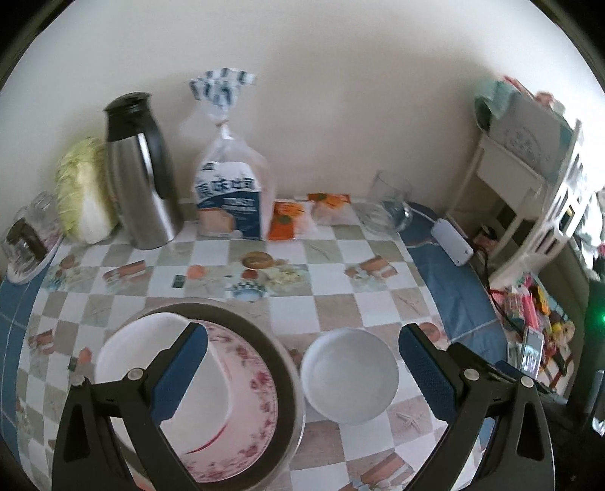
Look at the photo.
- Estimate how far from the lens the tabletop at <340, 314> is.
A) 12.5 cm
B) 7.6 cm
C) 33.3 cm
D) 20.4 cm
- C
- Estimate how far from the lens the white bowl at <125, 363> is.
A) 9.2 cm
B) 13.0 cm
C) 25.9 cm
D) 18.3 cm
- B
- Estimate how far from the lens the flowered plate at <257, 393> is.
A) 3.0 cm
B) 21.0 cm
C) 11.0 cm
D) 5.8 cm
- B
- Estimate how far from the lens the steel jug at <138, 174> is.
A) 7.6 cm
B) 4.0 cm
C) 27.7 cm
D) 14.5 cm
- C
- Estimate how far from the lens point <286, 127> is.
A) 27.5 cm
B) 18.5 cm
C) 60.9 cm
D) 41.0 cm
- D
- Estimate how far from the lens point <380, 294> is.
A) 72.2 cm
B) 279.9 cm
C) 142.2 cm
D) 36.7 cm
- D
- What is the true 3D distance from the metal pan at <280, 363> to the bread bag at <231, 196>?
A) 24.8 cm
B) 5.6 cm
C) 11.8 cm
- A
